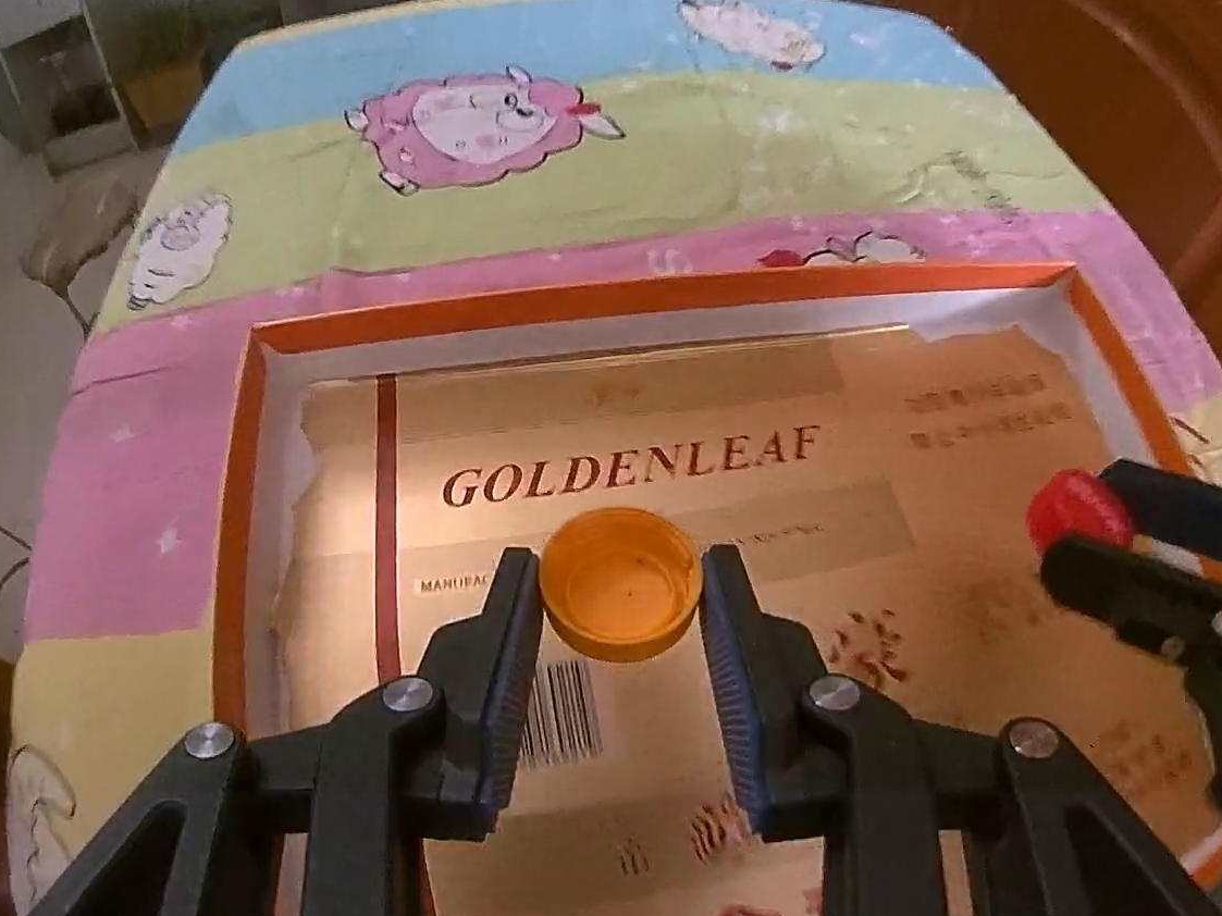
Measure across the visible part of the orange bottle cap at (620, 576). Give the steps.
Physical size ≈ 2.9 cm
Endpoints: (620, 506), (620, 664)
Size in pixels = 664 − 506 = 158 px
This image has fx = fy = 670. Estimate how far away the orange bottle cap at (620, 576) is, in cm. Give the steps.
Distance from the camera = focal length × physical size ÷ size in pixels = 670 × 2.9 ÷ 158 = 12.3 cm
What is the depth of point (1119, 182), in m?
0.51
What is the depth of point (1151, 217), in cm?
48.2
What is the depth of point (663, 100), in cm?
31.4
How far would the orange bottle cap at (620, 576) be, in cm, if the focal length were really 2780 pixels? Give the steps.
Distance from the camera = focal length × physical size ÷ size in pixels = 2780 × 2.9 ÷ 158 = 51.0 cm
